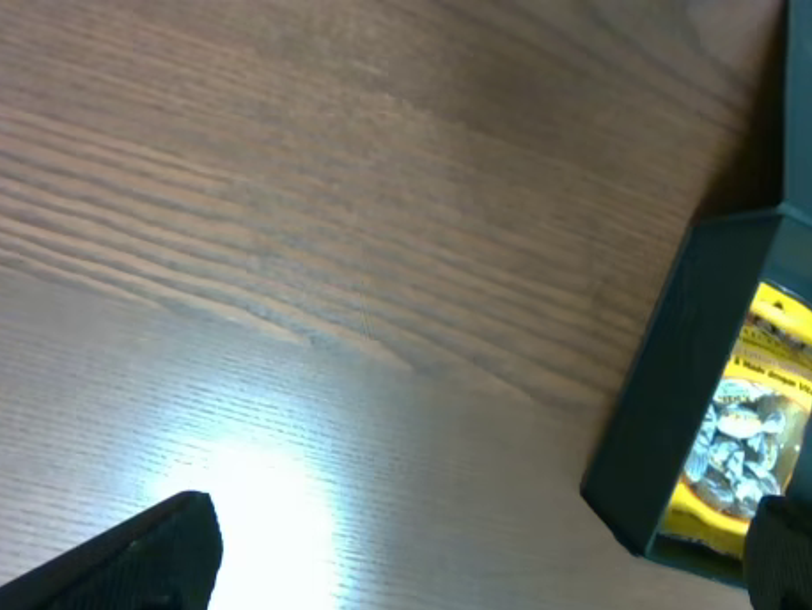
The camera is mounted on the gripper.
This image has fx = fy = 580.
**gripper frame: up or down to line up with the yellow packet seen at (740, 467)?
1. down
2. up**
1.

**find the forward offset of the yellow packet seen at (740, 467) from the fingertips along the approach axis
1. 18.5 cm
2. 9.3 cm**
1.

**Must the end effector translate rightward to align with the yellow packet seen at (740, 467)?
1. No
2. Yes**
2.

